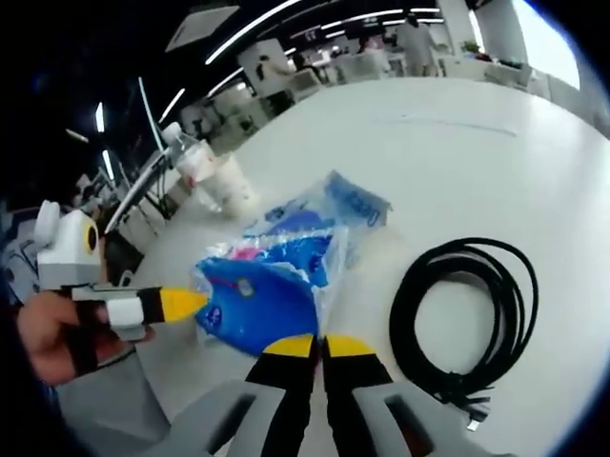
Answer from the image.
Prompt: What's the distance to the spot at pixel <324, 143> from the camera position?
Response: 34.3 cm.

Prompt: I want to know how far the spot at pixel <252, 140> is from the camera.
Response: 58.9 cm.

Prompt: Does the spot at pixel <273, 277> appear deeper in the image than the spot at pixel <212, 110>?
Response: No.

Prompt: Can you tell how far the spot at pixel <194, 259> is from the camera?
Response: 26.5 cm.

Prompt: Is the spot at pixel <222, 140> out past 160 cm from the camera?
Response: Yes.

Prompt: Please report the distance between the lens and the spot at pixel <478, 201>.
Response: 14.9 cm.

